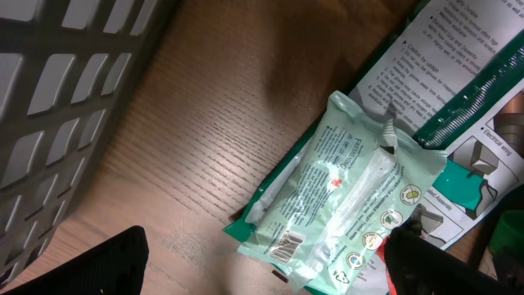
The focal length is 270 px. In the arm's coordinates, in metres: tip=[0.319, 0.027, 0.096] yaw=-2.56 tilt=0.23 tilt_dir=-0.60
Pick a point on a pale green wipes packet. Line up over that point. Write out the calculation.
Pale green wipes packet: pixel (357, 183)
Where the gripper would land: (275, 157)
Gap right in the image ≈ 0.051 m
Gap up in the image ≈ -0.004 m
Image right, in the arm's axes = (cos(yaw), sin(yaw)) = (cos(-2.56), sin(-2.56)) = (-0.836, -0.549)
Image up, in the arm's axes = (-sin(yaw), cos(yaw)) = (0.549, -0.836)
Move = gap right · image right + gap up · image up = 0.051 · (-0.836, -0.549) + (-0.004) · (0.549, -0.836) = (-0.045, -0.025) m
Target = tip + move = (0.319, 0.027) + (-0.045, -0.025) = (0.274, 0.002) m
Length of the move = √((-0.045)² + (-0.025)²) = 0.051 m
Lined up before the move (within 0.02 m)? 0.051 ≥ 0.02, so no
